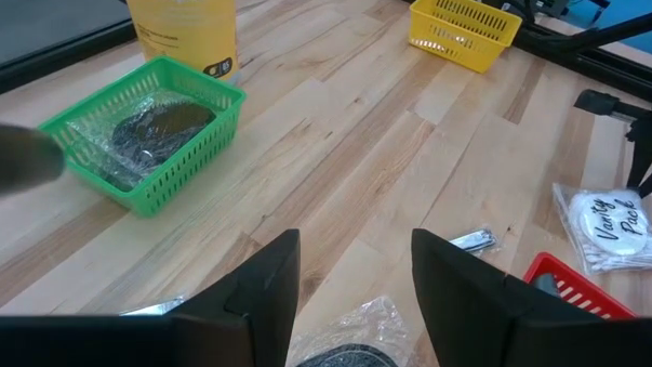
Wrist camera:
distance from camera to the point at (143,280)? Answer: 27.5 centimeters
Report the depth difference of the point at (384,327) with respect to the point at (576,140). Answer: -18.3 centimeters
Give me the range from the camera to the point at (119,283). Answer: 27.2 centimeters
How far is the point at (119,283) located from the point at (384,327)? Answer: 21.0 centimeters
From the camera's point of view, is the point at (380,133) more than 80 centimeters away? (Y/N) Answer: N
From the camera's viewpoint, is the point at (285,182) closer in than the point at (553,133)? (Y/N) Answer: Y
